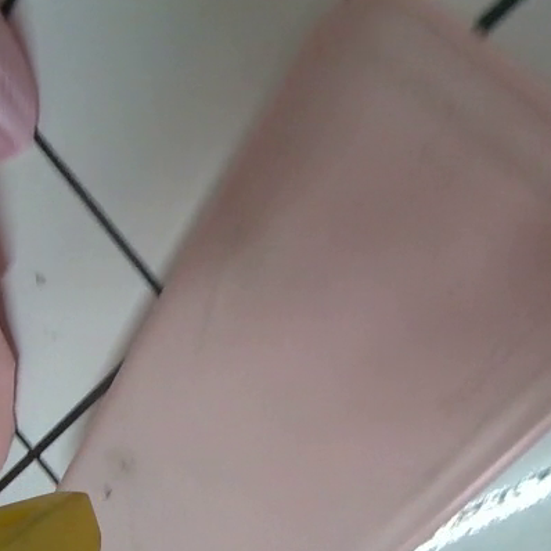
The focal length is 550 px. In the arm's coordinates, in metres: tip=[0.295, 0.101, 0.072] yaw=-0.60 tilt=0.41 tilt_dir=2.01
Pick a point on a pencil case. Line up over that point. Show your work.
Pencil case: at (380, 326)
Where the gripper would land: (440, 386)
Gap right in the image ≈ -0.017 m
Gap up in the image ≈ 0.015 m
Image right, in the arm's axes = (cos(yaw), sin(yaw)) = (cos(-0.60), sin(-0.60)) = (0.825, -0.565)
Image up, in the arm's axes = (-sin(yaw), cos(yaw)) = (0.565, 0.825)
Move = gap right × image right + gap up × image up = -0.017 × (0.825, -0.565) + 0.015 × (0.565, 0.825) = (-0.006, 0.022) m
Goal = tip + move = (0.295, 0.101) + (-0.006, 0.022) = (0.289, 0.123) m
Distance to move = √((-0.006)² + 0.022²) = 0.023 m
Already lined up (within 0.02 m)? 0.023 ≥ 0.02, so no
